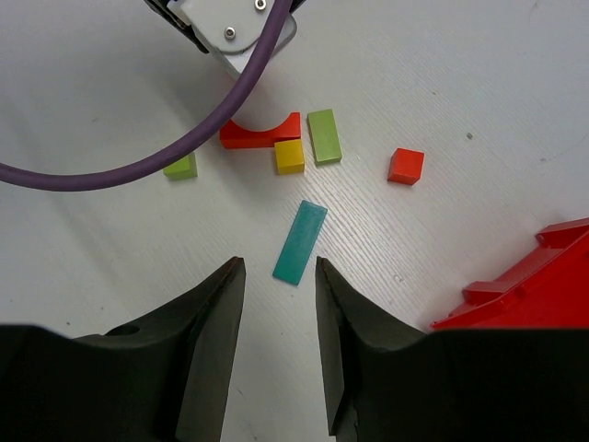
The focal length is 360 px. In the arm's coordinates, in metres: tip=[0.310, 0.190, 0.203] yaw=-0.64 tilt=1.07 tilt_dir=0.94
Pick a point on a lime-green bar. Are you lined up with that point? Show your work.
Lime-green bar: at (322, 122)
Where the gripper would land if lowered straight down: (291, 280)
Gap right in the image ≈ 0.028 m
Gap up in the image ≈ 0.150 m
Image right, in the arm's axes = (cos(yaw), sin(yaw)) = (cos(-0.64), sin(-0.64)) = (0.802, -0.597)
Image up, in the arm's axes = (-sin(yaw), cos(yaw)) = (0.597, 0.802)
Move = gap right × image right + gap up × image up = 0.028 × (0.802, -0.597) + 0.150 × (0.597, 0.802) = (0.112, 0.104) m
New position = tip + move = (0.310, 0.190) + (0.112, 0.104) = (0.422, 0.294) m
Distance to move = √(0.112² + 0.104²) = 0.153 m
Lined up (within 0.02 m)? 0.153 ≥ 0.02, so no
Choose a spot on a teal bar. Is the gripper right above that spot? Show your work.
Teal bar: at (307, 223)
Where the gripper would land if lowered straight down: (291, 280)
Gap right in the image ≈ 0.015 m
Gap up in the image ≈ 0.052 m
Image right, in the arm's axes = (cos(yaw), sin(yaw)) = (cos(-0.64), sin(-0.64)) = (0.802, -0.597)
Image up, in the arm's axes = (-sin(yaw), cos(yaw)) = (0.597, 0.802)
Move = gap right × image right + gap up × image up = 0.015 × (0.802, -0.597) + 0.052 × (0.597, 0.802) = (0.043, 0.033) m
New position = tip + move = (0.310, 0.190) + (0.043, 0.033) = (0.353, 0.223) m
Distance to move = √(0.043² + 0.033²) = 0.054 m
Lined up (within 0.02 m)? 0.054 ≥ 0.02, so no
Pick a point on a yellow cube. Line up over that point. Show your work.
Yellow cube: at (289, 151)
Where the gripper would land if lowered straight down: (291, 280)
Gap right in the image ≈ -0.002 m
Gap up in the image ≈ 0.115 m
Image right, in the arm's axes = (cos(yaw), sin(yaw)) = (cos(-0.64), sin(-0.64)) = (0.802, -0.597)
Image up, in the arm's axes = (-sin(yaw), cos(yaw)) = (0.597, 0.802)
Move = gap right × image right + gap up × image up = -0.002 × (0.802, -0.597) + 0.115 × (0.597, 0.802) = (0.067, 0.093) m
New position = tip + move = (0.310, 0.190) + (0.067, 0.093) = (0.377, 0.283) m
Distance to move = √(0.067² + 0.093²) = 0.115 m
Already lined up (within 0.02 m)? 0.115 ≥ 0.02, so no
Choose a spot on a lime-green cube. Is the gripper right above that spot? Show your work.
Lime-green cube: at (182, 169)
Where the gripper would land if lowered straight down: (291, 280)
Gap right in the image ≈ -0.100 m
Gap up in the image ≈ 0.099 m
Image right, in the arm's axes = (cos(yaw), sin(yaw)) = (cos(-0.64), sin(-0.64)) = (0.802, -0.597)
Image up, in the arm's axes = (-sin(yaw), cos(yaw)) = (0.597, 0.802)
Move = gap right × image right + gap up × image up = -0.100 × (0.802, -0.597) + 0.099 × (0.597, 0.802) = (-0.021, 0.139) m
New position = tip + move = (0.310, 0.190) + (-0.021, 0.139) = (0.289, 0.329) m
Distance to move = √((-0.021)² + 0.139²) = 0.141 m
Lined up (within 0.02 m)? 0.141 ≥ 0.02, so no
